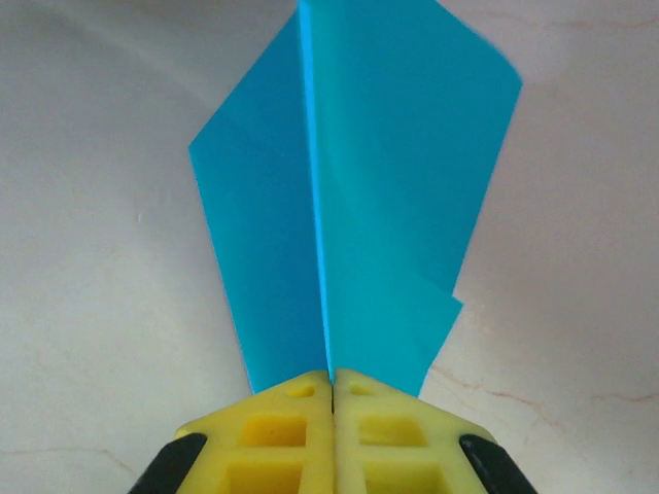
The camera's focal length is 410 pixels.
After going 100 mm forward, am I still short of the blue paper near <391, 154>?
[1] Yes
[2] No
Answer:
2
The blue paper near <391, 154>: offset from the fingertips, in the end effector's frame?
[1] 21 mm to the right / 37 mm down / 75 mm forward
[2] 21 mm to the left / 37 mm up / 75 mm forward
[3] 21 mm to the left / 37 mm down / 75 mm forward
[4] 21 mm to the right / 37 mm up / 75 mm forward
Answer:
4
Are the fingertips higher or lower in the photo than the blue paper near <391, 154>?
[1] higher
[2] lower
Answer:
2
